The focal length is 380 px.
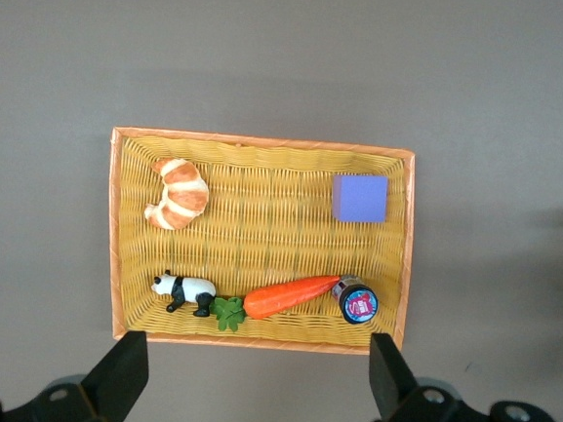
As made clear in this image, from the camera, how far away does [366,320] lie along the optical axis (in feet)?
1.588

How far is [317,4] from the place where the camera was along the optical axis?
0.534 metres

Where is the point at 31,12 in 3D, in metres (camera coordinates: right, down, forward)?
(-0.346, -0.276, 0.521)

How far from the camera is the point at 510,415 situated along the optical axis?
9.5 cm

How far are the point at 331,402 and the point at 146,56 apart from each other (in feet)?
1.937

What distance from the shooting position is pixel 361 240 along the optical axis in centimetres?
56.0

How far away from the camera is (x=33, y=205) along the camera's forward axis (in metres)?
0.546

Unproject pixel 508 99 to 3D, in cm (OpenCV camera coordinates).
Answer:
(33.7, -16.5, 55.6)

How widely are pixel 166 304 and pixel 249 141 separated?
0.889 ft

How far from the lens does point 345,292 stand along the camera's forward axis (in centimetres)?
49.2

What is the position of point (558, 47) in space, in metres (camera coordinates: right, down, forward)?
(0.407, -0.241, 0.552)

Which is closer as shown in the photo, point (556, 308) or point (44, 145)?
point (44, 145)

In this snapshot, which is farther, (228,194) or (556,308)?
(556,308)

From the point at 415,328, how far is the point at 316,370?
6.56 inches

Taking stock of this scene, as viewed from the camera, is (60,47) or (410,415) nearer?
(410,415)

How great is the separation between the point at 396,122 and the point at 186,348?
1.519 ft

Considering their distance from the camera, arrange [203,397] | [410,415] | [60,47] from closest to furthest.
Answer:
1. [410,415]
2. [60,47]
3. [203,397]

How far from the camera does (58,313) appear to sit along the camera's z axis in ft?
1.844

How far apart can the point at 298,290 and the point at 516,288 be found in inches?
13.64

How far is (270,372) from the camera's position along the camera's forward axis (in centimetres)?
58.3

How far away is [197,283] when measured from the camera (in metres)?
0.535

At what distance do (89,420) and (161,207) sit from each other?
44.5 centimetres

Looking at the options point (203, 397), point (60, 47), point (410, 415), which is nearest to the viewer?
point (410, 415)
